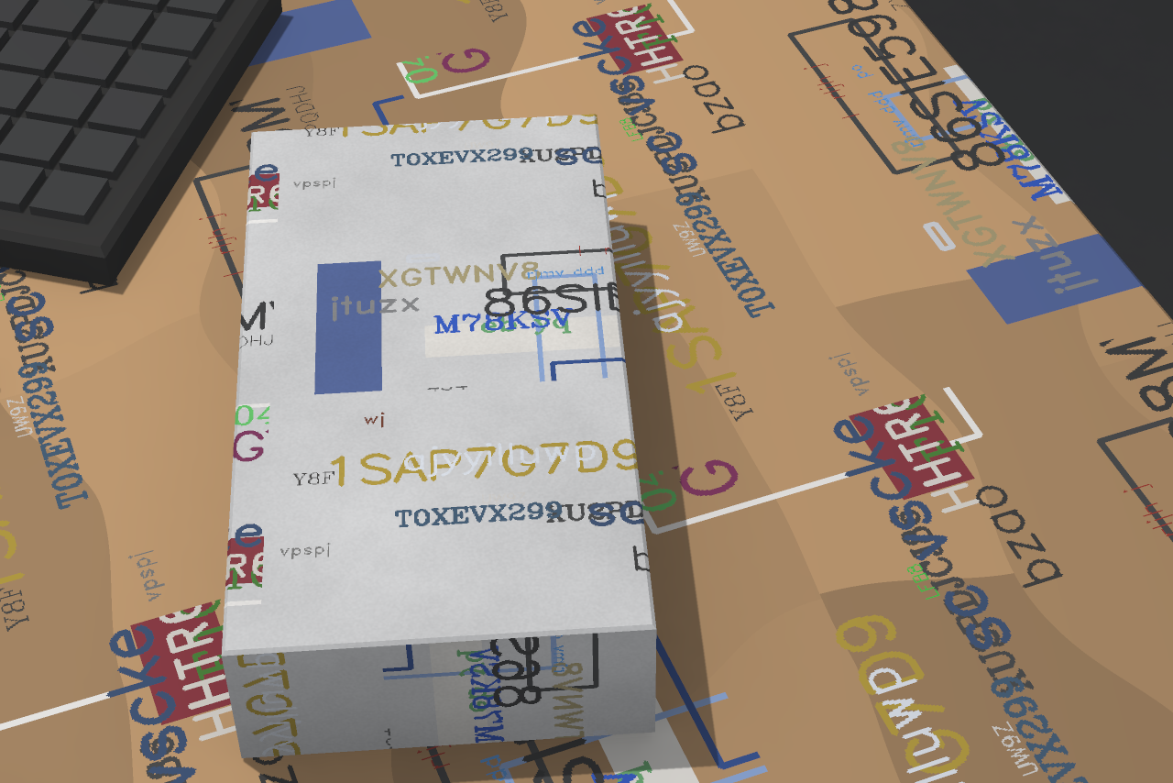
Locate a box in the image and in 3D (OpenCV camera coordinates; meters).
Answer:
[433,446], at (-0.035, 0.012, 0.523)

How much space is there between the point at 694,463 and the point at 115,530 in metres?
0.142

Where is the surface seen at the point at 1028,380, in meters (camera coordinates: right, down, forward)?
(0.113, -0.003, 0.589)

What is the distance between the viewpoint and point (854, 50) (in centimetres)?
69.0

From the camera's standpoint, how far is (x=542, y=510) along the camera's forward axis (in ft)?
1.667

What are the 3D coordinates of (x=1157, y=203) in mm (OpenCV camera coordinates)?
(479, -158, 1924)

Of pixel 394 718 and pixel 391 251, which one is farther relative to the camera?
pixel 391 251

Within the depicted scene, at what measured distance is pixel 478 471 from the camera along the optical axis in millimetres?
517

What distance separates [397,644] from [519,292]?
11.1 centimetres

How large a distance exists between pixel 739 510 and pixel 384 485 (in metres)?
0.094

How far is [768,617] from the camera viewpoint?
534mm

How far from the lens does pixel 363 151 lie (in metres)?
0.599

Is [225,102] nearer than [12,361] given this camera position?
No

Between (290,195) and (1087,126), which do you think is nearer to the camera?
(290,195)

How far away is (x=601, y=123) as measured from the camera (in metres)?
0.666

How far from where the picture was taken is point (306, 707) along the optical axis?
49.5 cm

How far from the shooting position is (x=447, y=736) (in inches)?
19.91

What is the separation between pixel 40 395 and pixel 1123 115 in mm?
1564
